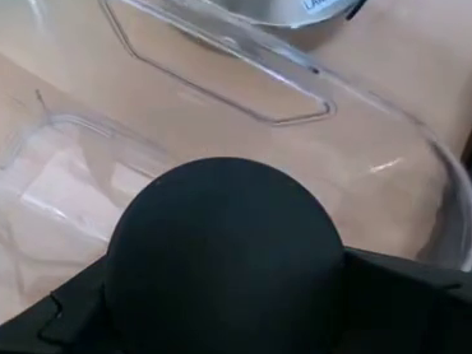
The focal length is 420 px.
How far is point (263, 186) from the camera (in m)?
0.08
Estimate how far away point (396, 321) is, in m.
0.07
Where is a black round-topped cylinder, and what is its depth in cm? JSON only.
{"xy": [226, 257], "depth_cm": 7.7}
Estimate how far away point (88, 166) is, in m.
0.20
